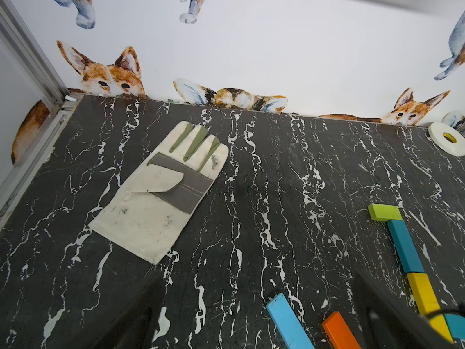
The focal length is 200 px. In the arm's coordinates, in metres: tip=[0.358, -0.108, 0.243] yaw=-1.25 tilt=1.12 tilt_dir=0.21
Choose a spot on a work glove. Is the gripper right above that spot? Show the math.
Work glove: at (144, 218)
Going straight down, the gripper lands at: (225, 309)
Gap right in the picture ≈ -0.143 m
Gap up in the picture ≈ 0.113 m
Picture right, in the arm's axes = (cos(yaw), sin(yaw)) = (cos(-1.25), sin(-1.25)) = (0.315, -0.949)
Picture up, in the arm's axes = (-sin(yaw), cos(yaw)) = (0.949, 0.315)
Move = gap right · picture right + gap up · picture up = -0.143 · (0.315, -0.949) + 0.113 · (0.949, 0.315) = (0.062, 0.171) m
New position = tip + move = (0.358, -0.108) + (0.062, 0.171) = (0.420, 0.063) m
Length of the move = √(0.062² + 0.171²) = 0.182 m
Lined up (within 0.02 m)? 0.182 ≥ 0.02, so no
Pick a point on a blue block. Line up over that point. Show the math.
Blue block: at (287, 322)
Going straight down, the gripper lands at: (225, 309)
Gap right in the picture ≈ 0.084 m
Gap up in the picture ≈ -0.015 m
Picture right, in the arm's axes = (cos(yaw), sin(yaw)) = (cos(-1.25), sin(-1.25)) = (0.315, -0.949)
Picture up, in the arm's axes = (-sin(yaw), cos(yaw)) = (0.949, 0.315)
Move = gap right · picture right + gap up · picture up = 0.084 · (0.315, -0.949) + (-0.015) · (0.949, 0.315) = (0.012, -0.084) m
New position = tip + move = (0.358, -0.108) + (0.012, -0.084) = (0.370, -0.192) m
Length of the move = √(0.012² + (-0.084)²) = 0.085 m
Lined up before the move (within 0.02 m)? 0.085 ≥ 0.02, so no
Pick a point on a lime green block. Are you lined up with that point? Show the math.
Lime green block: at (382, 212)
Going straight down, the gripper lands at: (225, 309)
Gap right in the picture ≈ 0.301 m
Gap up in the picture ≈ 0.153 m
Picture right, in the arm's axes = (cos(yaw), sin(yaw)) = (cos(-1.25), sin(-1.25)) = (0.315, -0.949)
Picture up, in the arm's axes = (-sin(yaw), cos(yaw)) = (0.949, 0.315)
Move = gap right · picture right + gap up · picture up = 0.301 · (0.315, -0.949) + 0.153 · (0.949, 0.315) = (0.240, -0.237) m
New position = tip + move = (0.358, -0.108) + (0.240, -0.237) = (0.598, -0.345) m
Length of the move = √(0.240² + (-0.237)²) = 0.337 m
Lined up (within 0.02 m)? 0.337 ≥ 0.02, so no
